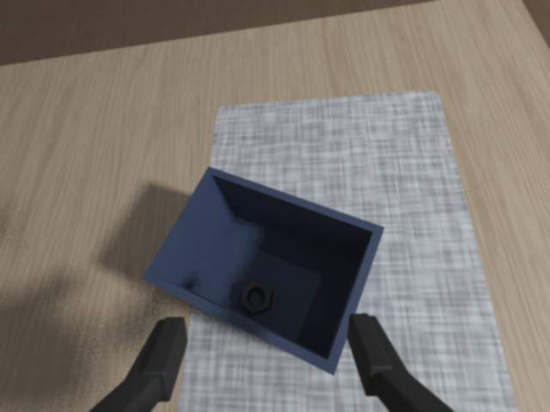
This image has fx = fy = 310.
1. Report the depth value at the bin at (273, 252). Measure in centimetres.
23.2 centimetres
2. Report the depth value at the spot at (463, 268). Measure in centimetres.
21.2 centimetres
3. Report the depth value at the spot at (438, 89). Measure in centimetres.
27.6 centimetres
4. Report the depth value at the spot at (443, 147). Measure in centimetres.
25.2 centimetres
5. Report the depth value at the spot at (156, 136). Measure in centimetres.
29.8 centimetres
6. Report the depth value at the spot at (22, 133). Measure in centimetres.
32.5 centimetres
